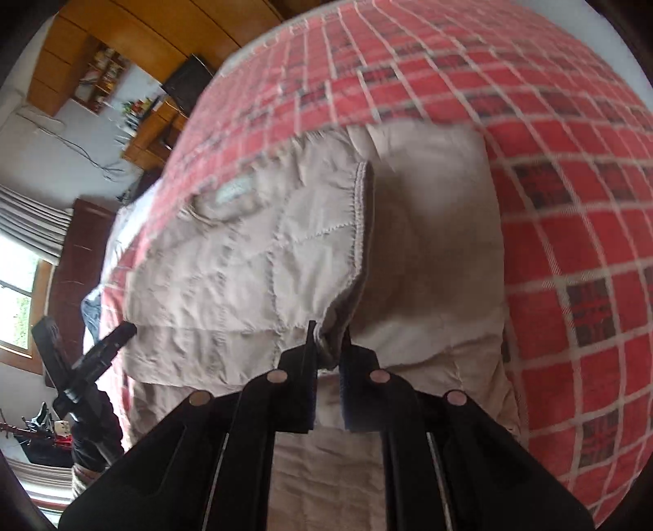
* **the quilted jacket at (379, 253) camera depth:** 14 centimetres
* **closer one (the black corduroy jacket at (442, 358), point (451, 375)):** not in frame
